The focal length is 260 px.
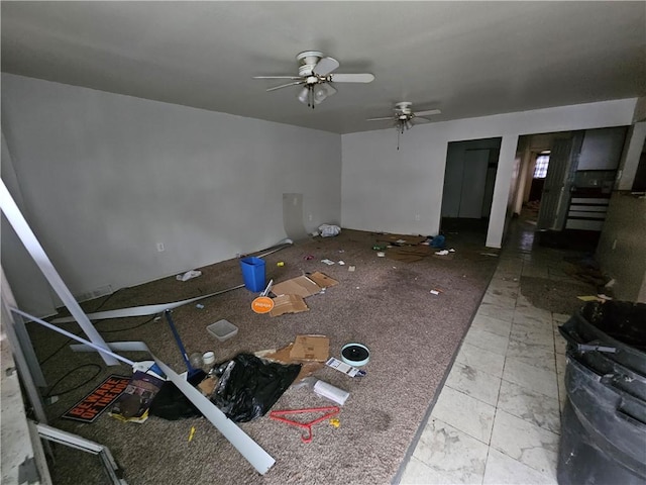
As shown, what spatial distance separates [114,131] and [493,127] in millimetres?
5409

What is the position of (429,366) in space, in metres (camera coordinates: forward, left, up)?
(1.85, -0.76, -0.89)

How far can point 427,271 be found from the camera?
358 centimetres

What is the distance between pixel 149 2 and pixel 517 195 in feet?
27.6

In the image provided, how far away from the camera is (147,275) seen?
3.31 meters

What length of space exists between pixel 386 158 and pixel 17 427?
576 centimetres

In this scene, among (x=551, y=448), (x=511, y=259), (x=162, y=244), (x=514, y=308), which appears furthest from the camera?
(x=511, y=259)

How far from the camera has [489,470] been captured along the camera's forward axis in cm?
122

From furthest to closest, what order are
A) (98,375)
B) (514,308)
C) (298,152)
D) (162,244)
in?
(298,152) → (162,244) → (514,308) → (98,375)

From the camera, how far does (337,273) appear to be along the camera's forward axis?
356 centimetres

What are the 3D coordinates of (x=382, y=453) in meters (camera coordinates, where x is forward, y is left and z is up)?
(1.28, -0.29, -1.05)

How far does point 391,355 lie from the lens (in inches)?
77.2

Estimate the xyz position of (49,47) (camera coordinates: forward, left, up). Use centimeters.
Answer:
(180, 191, 136)

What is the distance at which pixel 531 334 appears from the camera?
220 centimetres

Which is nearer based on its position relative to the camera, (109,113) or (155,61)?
(155,61)

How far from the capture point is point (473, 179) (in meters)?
7.12

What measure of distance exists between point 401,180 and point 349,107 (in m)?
2.34

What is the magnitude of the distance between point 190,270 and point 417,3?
3727 millimetres

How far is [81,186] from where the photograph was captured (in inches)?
107

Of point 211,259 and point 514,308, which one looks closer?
point 514,308

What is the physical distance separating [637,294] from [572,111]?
9.12 feet

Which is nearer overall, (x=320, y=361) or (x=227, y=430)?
(x=227, y=430)

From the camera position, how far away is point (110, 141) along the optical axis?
2.83 metres
